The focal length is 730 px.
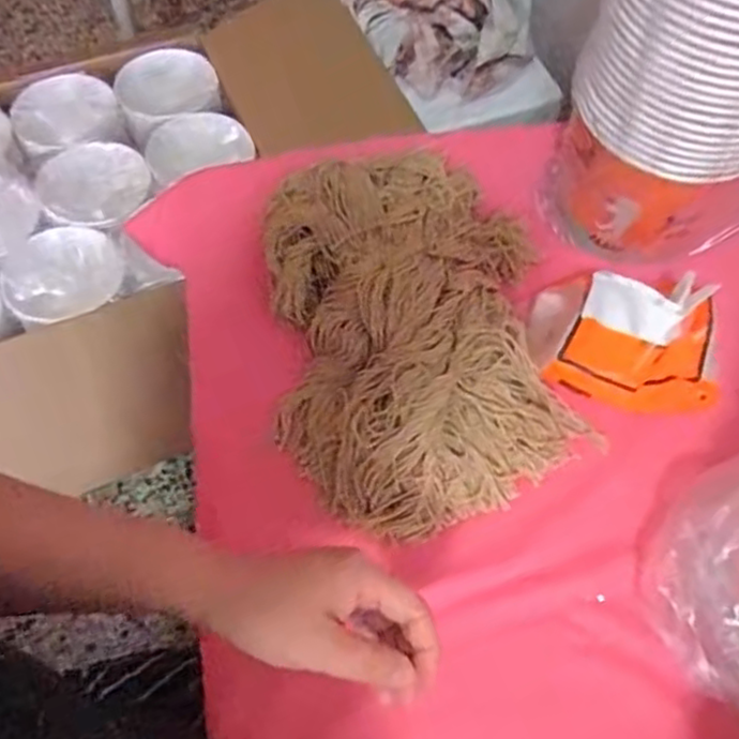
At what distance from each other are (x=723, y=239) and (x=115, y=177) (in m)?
0.830

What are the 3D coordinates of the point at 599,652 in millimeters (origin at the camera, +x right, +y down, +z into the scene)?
(162, 199, 515)

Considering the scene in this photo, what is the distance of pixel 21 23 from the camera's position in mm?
1795

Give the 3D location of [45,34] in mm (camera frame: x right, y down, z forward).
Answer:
(-804, -830, 1816)

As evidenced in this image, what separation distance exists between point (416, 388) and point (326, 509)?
0.117 m

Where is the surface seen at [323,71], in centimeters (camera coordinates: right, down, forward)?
(-7.8, -51.4, 126.2)

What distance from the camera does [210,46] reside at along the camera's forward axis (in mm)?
1197

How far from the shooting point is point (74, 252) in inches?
39.56

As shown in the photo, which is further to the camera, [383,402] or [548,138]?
[548,138]

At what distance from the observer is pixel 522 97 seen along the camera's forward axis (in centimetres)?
109.1

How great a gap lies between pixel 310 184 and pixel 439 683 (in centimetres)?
40.2

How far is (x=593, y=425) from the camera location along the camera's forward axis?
58.8 cm

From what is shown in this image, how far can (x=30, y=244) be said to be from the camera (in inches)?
39.49

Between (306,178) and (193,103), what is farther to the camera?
(193,103)

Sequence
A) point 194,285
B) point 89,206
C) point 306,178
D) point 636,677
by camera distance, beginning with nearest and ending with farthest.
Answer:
1. point 636,677
2. point 306,178
3. point 194,285
4. point 89,206

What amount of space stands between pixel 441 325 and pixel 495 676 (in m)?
0.254

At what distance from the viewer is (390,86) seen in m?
1.295

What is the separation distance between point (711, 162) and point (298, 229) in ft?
1.045

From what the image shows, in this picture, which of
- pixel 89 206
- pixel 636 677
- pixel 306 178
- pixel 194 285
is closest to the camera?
pixel 636 677

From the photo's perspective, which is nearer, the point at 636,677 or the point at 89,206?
the point at 636,677

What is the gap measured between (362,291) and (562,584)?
0.869 ft

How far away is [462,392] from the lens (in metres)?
0.557

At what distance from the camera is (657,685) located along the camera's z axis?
0.506 metres
